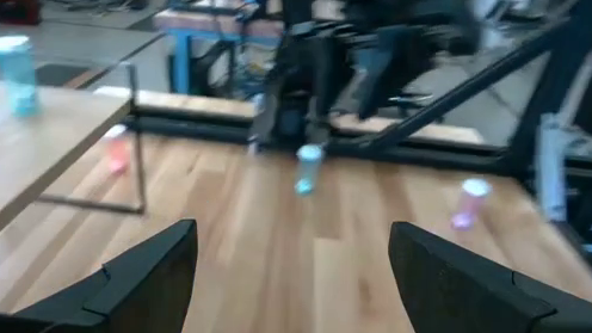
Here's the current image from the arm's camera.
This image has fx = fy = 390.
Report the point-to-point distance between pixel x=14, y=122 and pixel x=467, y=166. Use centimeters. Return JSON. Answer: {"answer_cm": 60.1}
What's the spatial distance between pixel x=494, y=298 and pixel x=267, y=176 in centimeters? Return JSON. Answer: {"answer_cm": 49.2}
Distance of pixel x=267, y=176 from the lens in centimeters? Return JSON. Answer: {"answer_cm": 55.5}
